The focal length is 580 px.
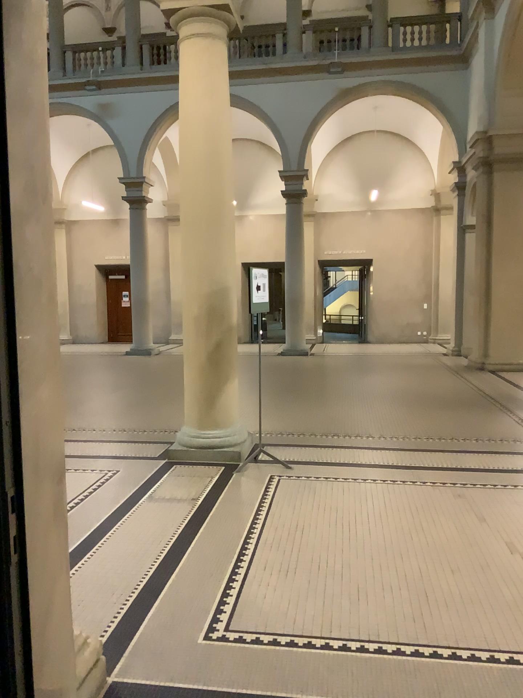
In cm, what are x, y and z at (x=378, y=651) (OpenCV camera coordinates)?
(52, 136, 253)

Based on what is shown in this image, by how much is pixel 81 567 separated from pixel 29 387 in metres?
2.26

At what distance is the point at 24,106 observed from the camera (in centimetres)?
137

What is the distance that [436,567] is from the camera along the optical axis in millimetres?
3307

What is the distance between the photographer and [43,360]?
161 centimetres

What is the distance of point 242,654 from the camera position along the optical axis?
2.53 m

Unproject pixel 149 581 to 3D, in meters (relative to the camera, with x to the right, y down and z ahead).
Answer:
(-0.61, 1.32, 3.18)

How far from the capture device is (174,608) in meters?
2.90

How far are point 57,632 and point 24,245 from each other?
1164 mm

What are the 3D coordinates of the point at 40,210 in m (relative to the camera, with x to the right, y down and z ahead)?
(-0.57, -0.34, 1.50)

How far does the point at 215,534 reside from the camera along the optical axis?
3785 mm

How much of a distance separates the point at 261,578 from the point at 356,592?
20.7 inches

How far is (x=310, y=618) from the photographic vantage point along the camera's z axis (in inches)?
110

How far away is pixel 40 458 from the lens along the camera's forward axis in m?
1.71

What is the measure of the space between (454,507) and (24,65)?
392 centimetres

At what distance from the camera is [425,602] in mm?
2928
